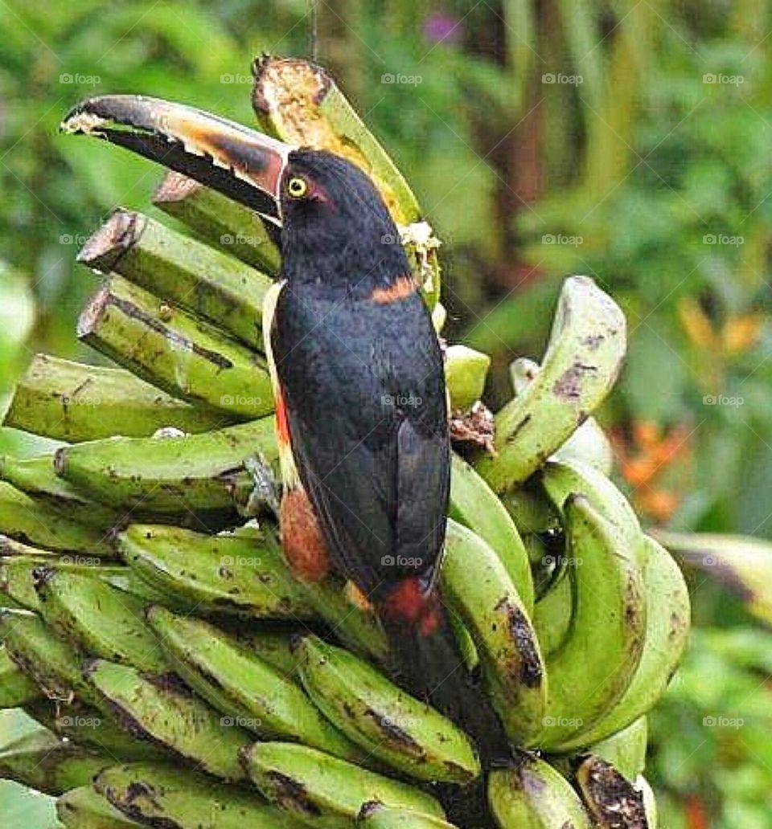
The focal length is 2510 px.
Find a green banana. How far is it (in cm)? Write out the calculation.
Pixel: (593, 627)
Endpoints: (564, 749), (609, 520)
Apparent size = sqrt((609 - 564)^2 + (749 - 520)^2) = 233 px
True size: about 11.0 cm
Distance = focal length * true size / apparent size = 2510 * 11.0 / 233 = 118.5 cm
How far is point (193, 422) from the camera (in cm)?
121.0
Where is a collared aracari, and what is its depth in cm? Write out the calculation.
Pixel: (337, 379)
Endpoints: (237, 125), (496, 757)
Apparent size = sqrt((496 - 237)^2 + (757 - 125)^2) = 683 px
True size: about 30.8 cm
Distance = focal length * true size / apparent size = 2510 * 30.8 / 683 = 113.2 cm
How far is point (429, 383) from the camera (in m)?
1.127
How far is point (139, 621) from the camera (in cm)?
118.1
